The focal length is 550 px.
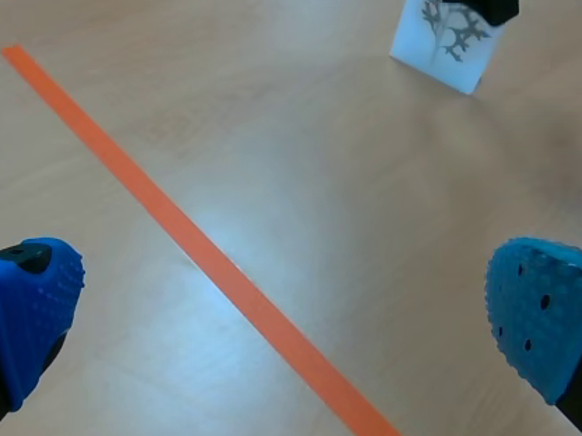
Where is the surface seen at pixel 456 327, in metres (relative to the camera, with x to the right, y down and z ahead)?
(0.103, 0.069, 0.353)

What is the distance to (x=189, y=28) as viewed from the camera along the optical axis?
547 mm

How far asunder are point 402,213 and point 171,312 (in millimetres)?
184

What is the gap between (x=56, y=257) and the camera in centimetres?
10.1

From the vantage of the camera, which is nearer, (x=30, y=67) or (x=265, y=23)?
(x=30, y=67)

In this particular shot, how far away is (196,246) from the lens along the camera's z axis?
373 millimetres

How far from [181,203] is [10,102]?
0.189m

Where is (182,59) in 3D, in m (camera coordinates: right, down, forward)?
(-0.102, -0.149, 0.512)

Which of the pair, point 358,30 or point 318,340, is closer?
point 318,340

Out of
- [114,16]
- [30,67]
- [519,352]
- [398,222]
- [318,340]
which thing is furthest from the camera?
[114,16]

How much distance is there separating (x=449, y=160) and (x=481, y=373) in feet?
0.612

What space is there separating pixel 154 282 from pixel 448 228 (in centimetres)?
21.2

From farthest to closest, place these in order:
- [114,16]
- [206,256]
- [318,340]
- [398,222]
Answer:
[114,16] > [398,222] > [206,256] > [318,340]

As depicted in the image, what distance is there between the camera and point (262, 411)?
0.303 m

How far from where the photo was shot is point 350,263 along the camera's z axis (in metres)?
0.377

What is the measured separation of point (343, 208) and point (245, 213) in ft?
0.237

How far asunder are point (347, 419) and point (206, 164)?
0.715ft

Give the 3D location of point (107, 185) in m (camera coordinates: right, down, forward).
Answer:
(-0.137, -0.025, 0.401)

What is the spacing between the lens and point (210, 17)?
0.564 m

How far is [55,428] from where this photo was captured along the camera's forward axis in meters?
0.284

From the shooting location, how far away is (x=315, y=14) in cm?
58.5

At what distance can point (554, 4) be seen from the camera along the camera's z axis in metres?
0.645

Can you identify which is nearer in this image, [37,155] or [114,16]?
[37,155]
